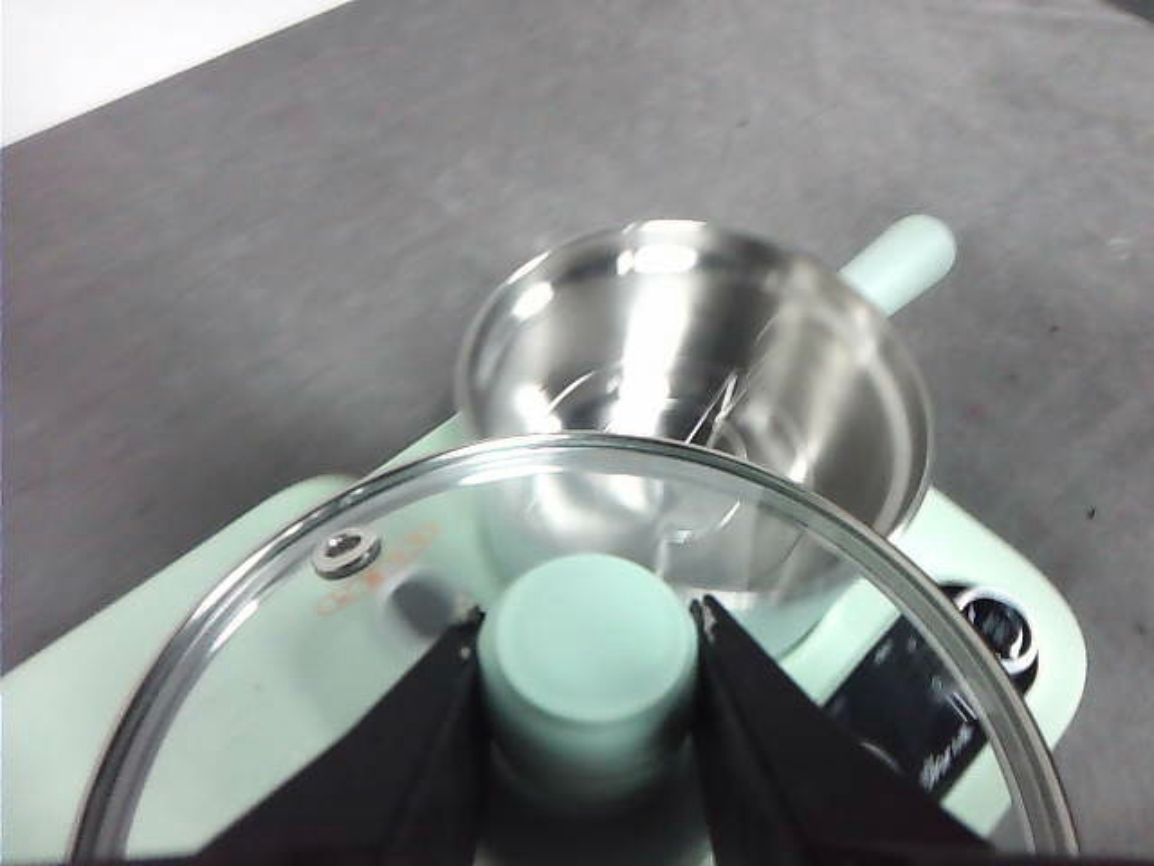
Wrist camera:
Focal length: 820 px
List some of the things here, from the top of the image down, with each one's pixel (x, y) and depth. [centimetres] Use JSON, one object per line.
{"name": "stainless steel pot", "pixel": [751, 349], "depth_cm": 33.3}
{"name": "light green electric stove", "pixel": [320, 654], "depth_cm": 15.4}

